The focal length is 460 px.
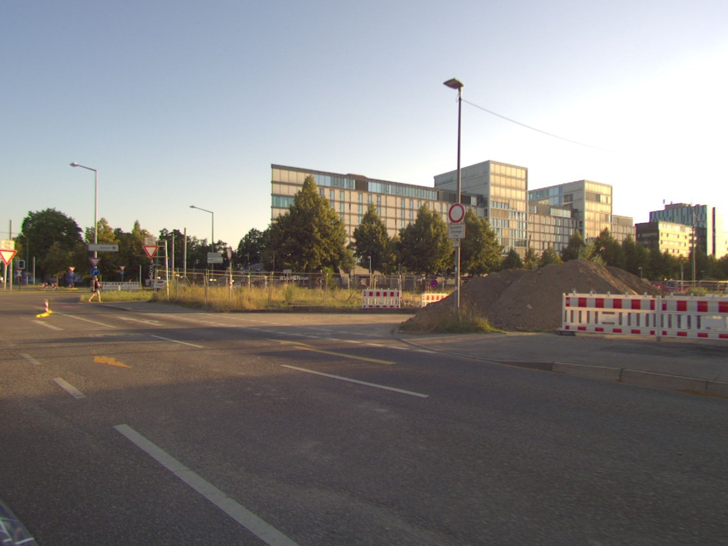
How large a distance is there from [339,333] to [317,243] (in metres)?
41.8

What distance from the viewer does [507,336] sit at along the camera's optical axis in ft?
37.8

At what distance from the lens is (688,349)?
9.00 metres

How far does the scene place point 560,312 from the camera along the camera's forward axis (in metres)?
14.7

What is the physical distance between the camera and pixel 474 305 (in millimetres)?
16608

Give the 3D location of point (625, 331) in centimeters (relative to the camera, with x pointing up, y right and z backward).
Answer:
(-142, 655, -1170)

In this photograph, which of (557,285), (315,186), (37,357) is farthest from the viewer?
(315,186)

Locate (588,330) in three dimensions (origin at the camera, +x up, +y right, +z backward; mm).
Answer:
(-1452, 5811, -12081)

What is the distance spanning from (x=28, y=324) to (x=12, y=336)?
4055mm

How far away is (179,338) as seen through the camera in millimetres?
11645

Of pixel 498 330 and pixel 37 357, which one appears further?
pixel 498 330

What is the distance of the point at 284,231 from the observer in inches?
2254

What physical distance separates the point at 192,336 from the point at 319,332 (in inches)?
146

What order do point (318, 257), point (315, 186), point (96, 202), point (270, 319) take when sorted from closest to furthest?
1. point (270, 319)
2. point (96, 202)
3. point (318, 257)
4. point (315, 186)

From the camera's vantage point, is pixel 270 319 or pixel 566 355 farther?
pixel 270 319

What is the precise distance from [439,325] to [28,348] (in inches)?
395

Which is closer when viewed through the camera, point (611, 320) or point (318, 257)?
point (611, 320)

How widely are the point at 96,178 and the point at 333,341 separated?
31507mm

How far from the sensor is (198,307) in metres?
23.0

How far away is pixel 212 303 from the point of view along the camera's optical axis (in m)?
22.9

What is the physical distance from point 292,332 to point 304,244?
4467 centimetres

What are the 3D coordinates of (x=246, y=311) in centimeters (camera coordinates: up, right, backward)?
(-182, -573, -2225)

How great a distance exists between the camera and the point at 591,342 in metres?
10.4
